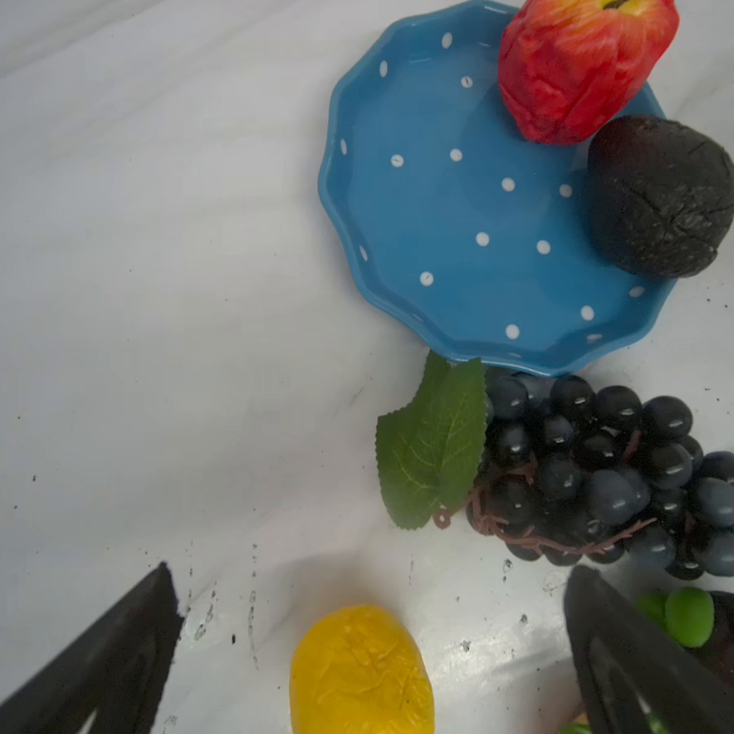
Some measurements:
Along where the gripper points, the separation between its tips and the blackish avocado at (662, 187) is 12 centimeters.
Relative to the end effector, the fruit bowl at (454, 205) falls on the right.
Seen from the gripper's frame, the fingertips reach the small wrinkled yellow fruit at (360, 686) by moving 0 centimeters left, 8 centimeters down and 2 centimeters forward.
Measured sideways from the fingers, the position of the blackish avocado at (662, 187) is 12 centimeters right.
Relative to the end effector, the apple at (580, 49) falls on the right.
The fruit bowl at (454, 205) lies ahead of the gripper tips, along the gripper axis, by 17 centimeters.
